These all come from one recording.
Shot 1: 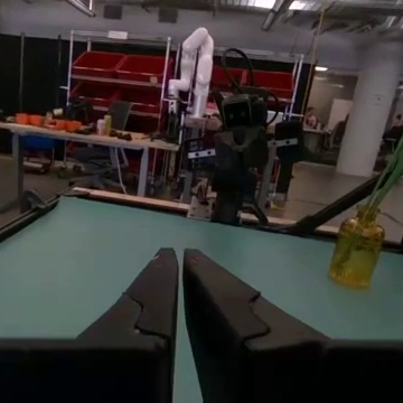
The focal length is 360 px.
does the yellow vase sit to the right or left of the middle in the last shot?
Right
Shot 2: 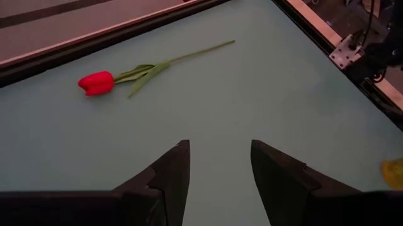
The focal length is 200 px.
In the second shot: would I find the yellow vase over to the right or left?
Right
